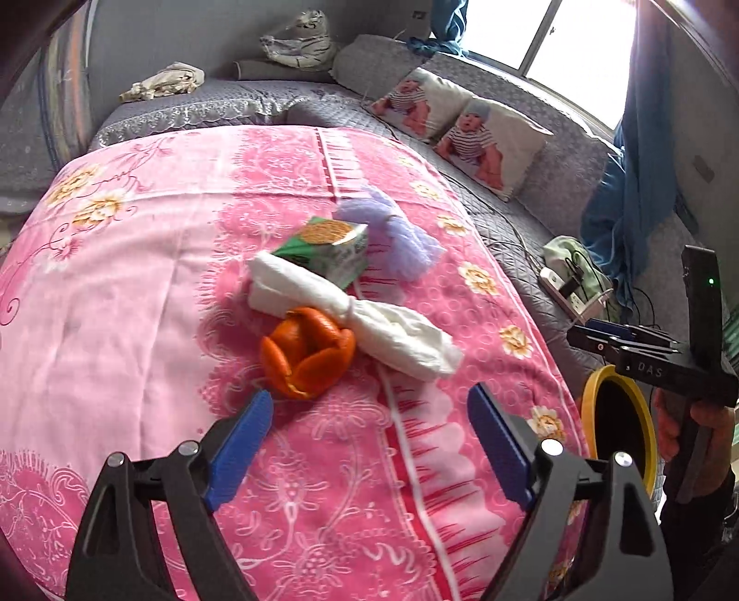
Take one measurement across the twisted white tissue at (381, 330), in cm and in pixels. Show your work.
True span: about 16.1 cm
Endpoints: (251, 274), (459, 364)
Apparent span = sqrt((459 - 251)^2 + (364 - 274)^2) = 227 px
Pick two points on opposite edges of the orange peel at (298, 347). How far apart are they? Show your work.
True span: about 5.2 cm
Endpoints: (276, 326), (336, 383)
Apparent span = sqrt((336 - 276)^2 + (383 - 326)^2) = 83 px
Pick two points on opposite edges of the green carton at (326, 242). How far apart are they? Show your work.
True span: about 6.7 cm
Endpoints: (300, 229), (368, 264)
Apparent span = sqrt((368 - 300)^2 + (264 - 229)^2) = 76 px
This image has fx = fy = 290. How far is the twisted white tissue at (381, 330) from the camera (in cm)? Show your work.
Distance = focal length * true span / apparent span = 290 * 16.1 / 227 = 20.6 cm
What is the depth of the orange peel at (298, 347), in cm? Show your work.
Distance = focal length * true span / apparent span = 290 * 5.2 / 83 = 18.2 cm
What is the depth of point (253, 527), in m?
0.12
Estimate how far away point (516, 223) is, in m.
0.81
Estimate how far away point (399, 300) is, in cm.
25.4
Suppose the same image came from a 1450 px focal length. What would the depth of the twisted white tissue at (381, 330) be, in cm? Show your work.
Distance = focal length * true span / apparent span = 1450 * 16.1 / 227 = 102.8 cm
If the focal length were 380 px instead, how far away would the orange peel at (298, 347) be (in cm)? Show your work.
Distance = focal length * true span / apparent span = 380 * 5.2 / 83 = 23.8 cm
